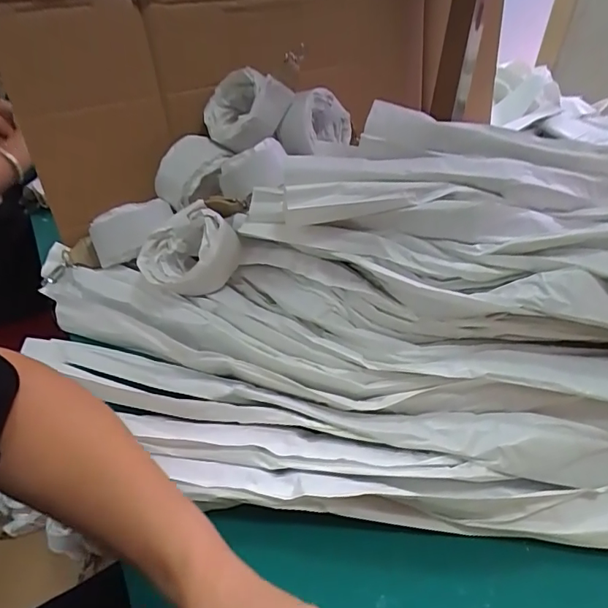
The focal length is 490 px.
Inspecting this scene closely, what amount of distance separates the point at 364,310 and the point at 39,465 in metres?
0.314

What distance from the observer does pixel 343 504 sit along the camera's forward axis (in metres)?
0.383

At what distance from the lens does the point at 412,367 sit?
1.471 feet

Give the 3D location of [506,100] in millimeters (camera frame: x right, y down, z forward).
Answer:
(412, -414, 994)

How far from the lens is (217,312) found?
544mm

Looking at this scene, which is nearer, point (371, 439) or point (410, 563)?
point (410, 563)

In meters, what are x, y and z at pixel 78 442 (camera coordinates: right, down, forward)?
(-0.137, 0.084, 0.297)

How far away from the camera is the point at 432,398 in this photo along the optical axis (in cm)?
44.2

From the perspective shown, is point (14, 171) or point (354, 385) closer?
point (354, 385)

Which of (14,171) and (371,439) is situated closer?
(371,439)

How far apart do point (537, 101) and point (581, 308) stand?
2.465 feet

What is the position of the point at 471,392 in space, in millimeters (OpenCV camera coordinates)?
(151, 80, 439)

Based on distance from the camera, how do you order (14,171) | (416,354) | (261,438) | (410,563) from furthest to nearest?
1. (14,171)
2. (416,354)
3. (261,438)
4. (410,563)

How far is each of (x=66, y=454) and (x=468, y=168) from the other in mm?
444

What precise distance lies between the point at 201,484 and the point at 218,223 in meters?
0.271

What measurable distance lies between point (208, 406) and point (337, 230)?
0.219 meters

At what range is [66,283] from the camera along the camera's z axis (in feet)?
2.072

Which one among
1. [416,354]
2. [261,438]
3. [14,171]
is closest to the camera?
[261,438]

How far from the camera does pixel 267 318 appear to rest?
1.697 ft

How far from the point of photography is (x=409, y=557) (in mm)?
380

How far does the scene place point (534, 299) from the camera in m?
0.419

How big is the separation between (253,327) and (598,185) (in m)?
0.397

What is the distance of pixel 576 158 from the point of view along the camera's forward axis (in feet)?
1.751
